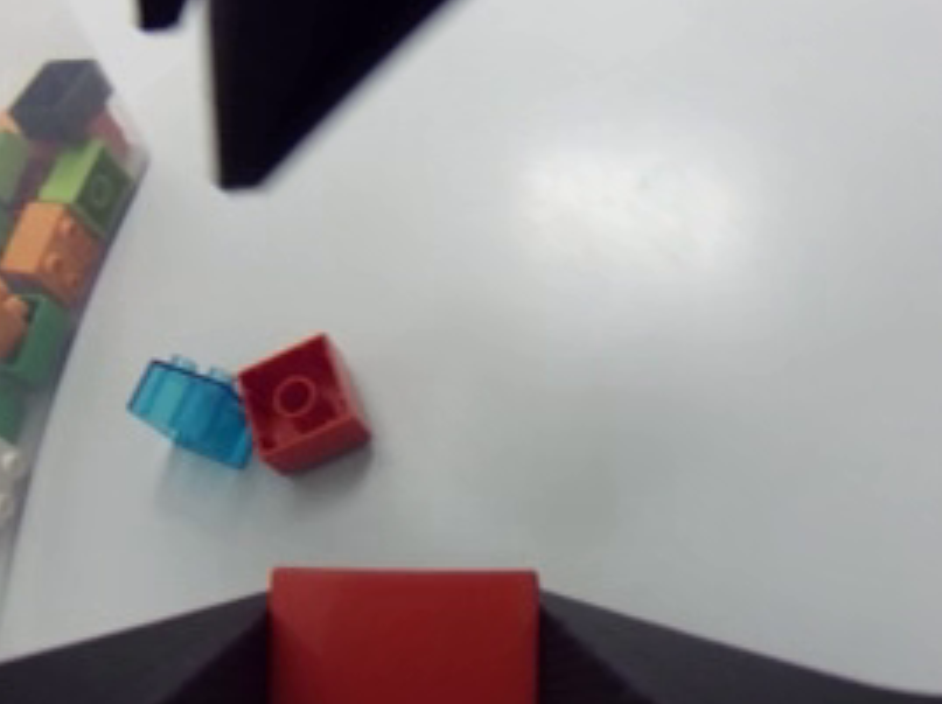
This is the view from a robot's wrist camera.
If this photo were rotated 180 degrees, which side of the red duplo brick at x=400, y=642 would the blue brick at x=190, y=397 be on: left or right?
Right
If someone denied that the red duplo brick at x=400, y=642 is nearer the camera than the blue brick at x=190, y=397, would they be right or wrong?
Wrong
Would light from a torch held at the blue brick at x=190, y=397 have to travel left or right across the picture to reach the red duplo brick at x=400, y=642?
Right
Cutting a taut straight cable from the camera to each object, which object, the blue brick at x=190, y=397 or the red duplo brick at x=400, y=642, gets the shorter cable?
The red duplo brick
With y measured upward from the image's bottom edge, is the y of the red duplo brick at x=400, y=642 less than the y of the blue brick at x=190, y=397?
Yes
